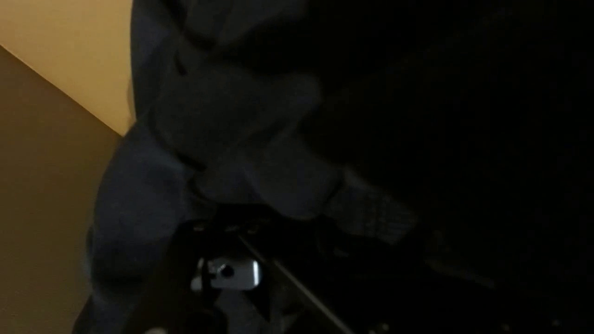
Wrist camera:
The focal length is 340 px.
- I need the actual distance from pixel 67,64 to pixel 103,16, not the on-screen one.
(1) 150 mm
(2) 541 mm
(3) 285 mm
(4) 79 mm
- (4) 79 mm
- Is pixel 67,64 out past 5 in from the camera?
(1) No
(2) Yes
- (2) Yes
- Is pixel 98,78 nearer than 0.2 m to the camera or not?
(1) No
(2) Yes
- (1) No
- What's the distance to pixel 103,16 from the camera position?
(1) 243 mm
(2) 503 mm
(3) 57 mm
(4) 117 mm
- (1) 243 mm
